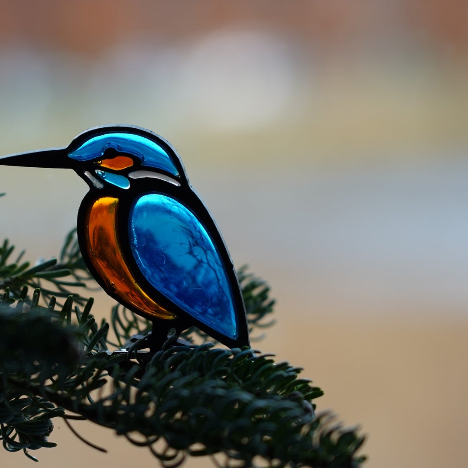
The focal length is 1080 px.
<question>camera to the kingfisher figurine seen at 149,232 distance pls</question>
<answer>16 in</answer>
